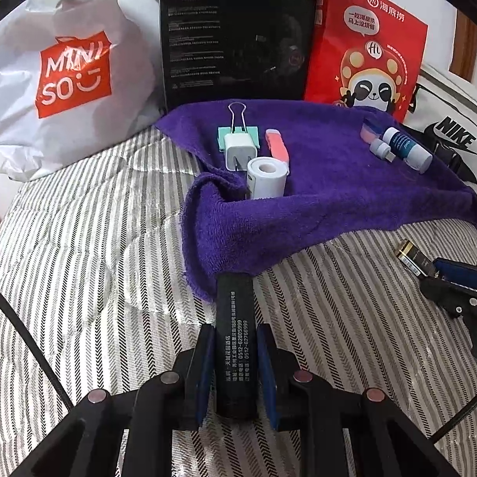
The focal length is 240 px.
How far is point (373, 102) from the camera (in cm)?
27.9
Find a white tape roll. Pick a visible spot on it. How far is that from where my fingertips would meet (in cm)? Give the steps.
Where the fingertips would meet: pixel (234, 333), depth ~ 13.1 cm
White tape roll: pixel (266, 176), depth ~ 15.0 cm
Forward = object depth - fingertip depth = 15.0 - 13.1 = 1.9 cm
Right of the fingertips ~ 2.2 cm
Down from the fingertips ~ -9.7 cm
Total distance = sqrt(forward**2 + right**2 + down**2) = sqrt(1.9**2 + 2.2**2 + (-9.7)**2) = 10.1 cm
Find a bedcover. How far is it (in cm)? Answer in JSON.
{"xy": [82, 242], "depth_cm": 16.1}
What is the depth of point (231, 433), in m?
0.097
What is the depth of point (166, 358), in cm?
11.7
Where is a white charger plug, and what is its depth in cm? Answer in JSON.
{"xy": [239, 150], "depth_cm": 18.4}
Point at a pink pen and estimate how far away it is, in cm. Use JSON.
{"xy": [277, 143], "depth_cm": 21.5}
